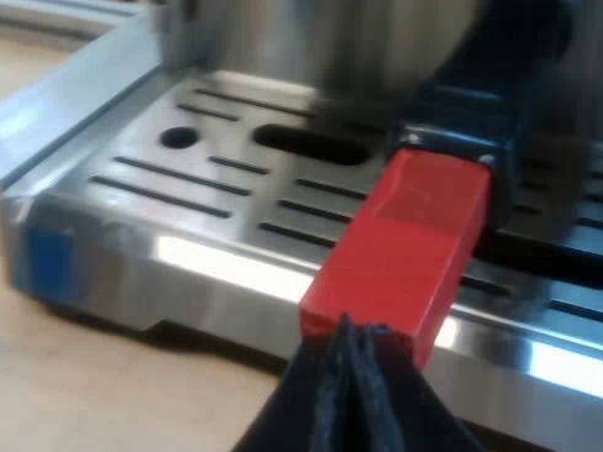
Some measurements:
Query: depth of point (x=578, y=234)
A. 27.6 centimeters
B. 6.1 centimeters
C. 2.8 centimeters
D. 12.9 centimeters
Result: A.
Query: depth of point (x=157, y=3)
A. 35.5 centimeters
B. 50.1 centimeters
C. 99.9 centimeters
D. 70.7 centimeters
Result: A.
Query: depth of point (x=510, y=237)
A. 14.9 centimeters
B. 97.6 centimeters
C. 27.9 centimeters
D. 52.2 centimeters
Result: C.
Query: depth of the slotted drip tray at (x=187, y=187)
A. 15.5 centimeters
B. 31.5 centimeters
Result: B.
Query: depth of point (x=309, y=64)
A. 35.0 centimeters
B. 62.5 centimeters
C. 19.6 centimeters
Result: A.
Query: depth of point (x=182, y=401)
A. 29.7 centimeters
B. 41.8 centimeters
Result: A.
